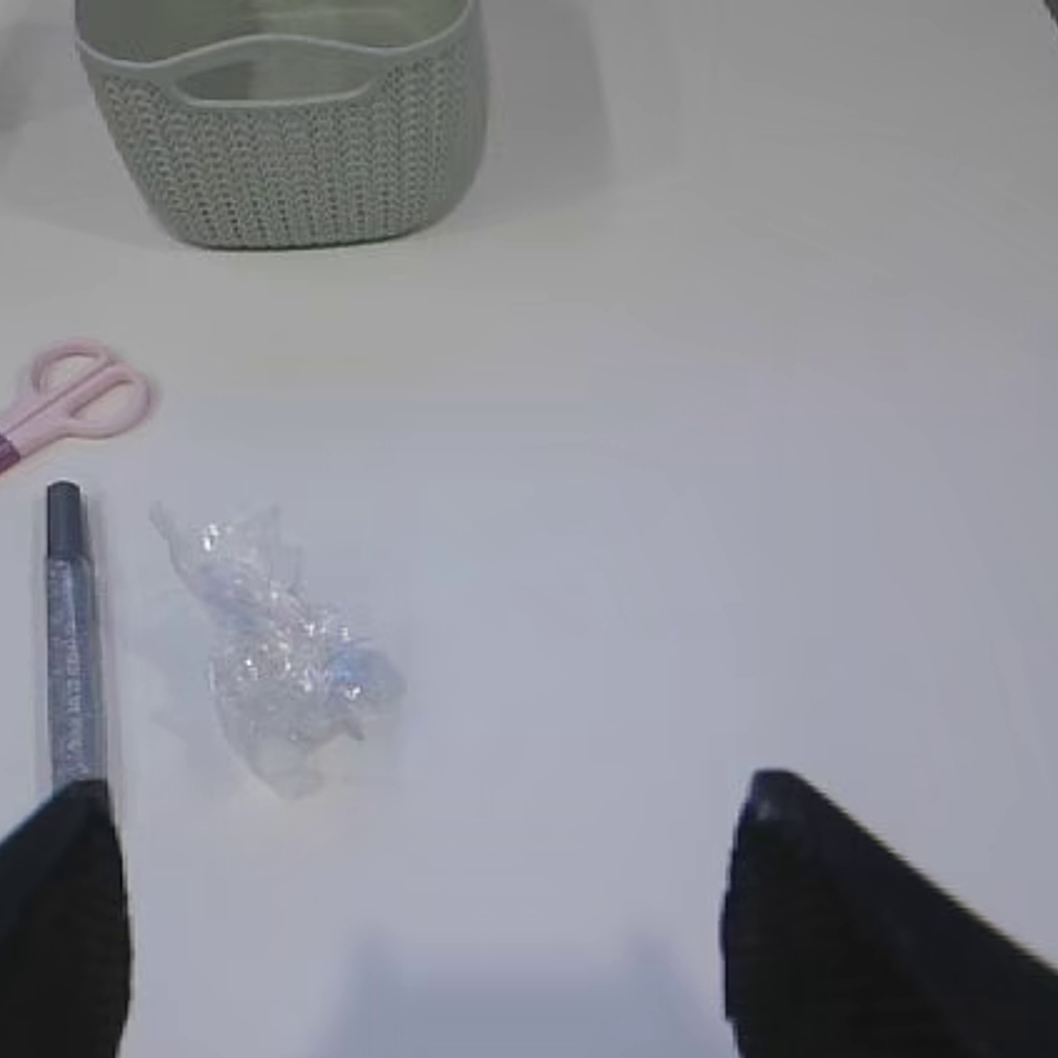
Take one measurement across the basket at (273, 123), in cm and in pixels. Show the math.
Physical size ≈ 14.7 cm
Opposite edges: (108, 123), (483, 123)
Apparent size = 483 − 108 = 375 px
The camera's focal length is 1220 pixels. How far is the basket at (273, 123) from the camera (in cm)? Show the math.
Depth = focal length × physical size ÷ apparent size = 1220 × 14.7 ÷ 375 = 47.8 cm
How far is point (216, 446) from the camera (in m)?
0.45
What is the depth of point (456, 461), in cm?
44.1
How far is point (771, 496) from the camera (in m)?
0.42
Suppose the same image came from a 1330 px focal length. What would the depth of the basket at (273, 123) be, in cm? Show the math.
Depth = focal length × physical size ÷ apparent size = 1330 × 14.7 ÷ 375 = 52.1 cm
